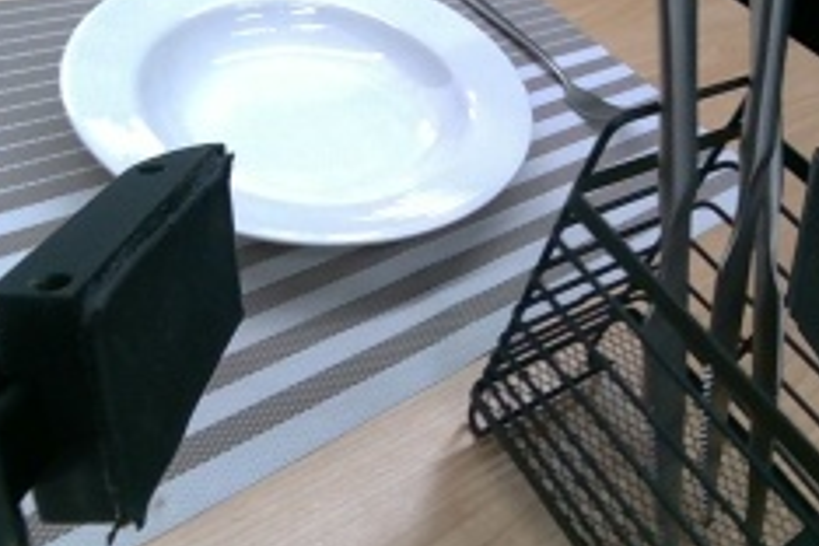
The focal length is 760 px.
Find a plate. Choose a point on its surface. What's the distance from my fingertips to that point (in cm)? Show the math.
Where the fingertips would meet: pixel (502, 170), depth: about 10.8 cm
Plate: pixel (285, 57), depth: about 40.0 cm
Forward = object depth - fingertip depth = 40.0 - 10.8 = 29.2 cm
Right of the fingertips: about -10.1 cm
Down from the fingertips: about -7.2 cm
Distance = sqrt(forward^2 + right^2 + down^2) = sqrt(29.2^2 + (-10.1)^2 + (-7.2)^2) = 31.7 cm
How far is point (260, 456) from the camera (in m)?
0.26
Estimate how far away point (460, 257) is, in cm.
34.0
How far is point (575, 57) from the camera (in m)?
0.48
